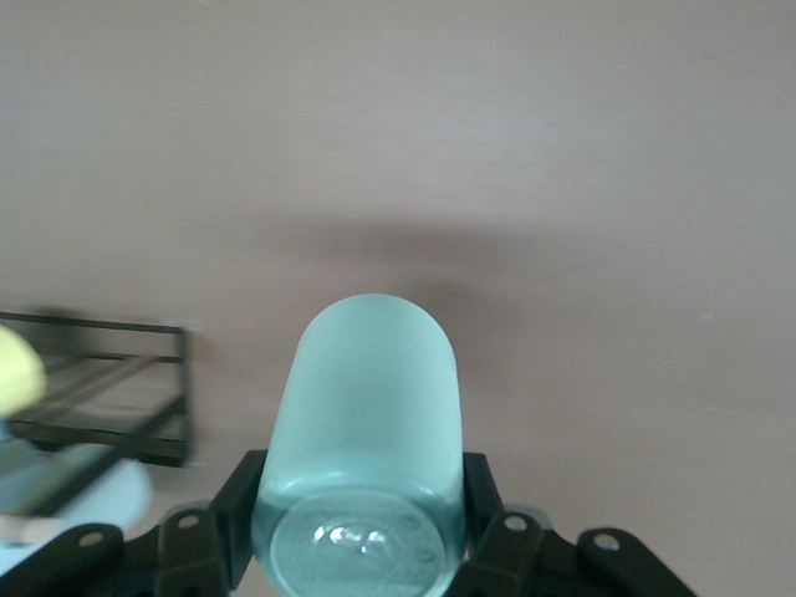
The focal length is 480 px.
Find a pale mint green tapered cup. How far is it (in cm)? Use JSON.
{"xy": [357, 516], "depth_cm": 12.2}
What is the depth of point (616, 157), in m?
0.35
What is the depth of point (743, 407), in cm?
39.0
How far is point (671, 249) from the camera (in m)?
0.36
